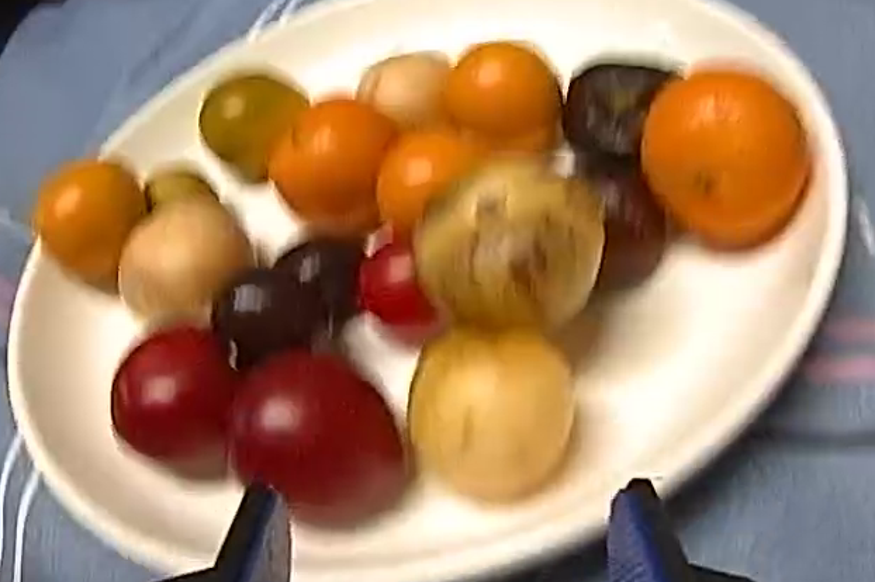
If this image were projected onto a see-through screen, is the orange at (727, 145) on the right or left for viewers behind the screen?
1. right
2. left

2

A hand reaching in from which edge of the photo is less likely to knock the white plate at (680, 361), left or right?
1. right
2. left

2

